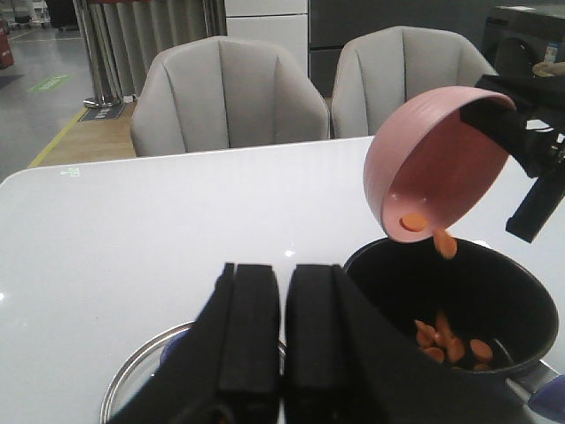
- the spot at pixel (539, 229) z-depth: 33.3 cm
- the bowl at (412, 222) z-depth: 38.4 cm
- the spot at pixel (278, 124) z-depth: 113.4 cm
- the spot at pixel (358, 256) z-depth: 41.9 cm
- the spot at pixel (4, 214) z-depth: 69.9 cm
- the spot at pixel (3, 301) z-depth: 52.2 cm
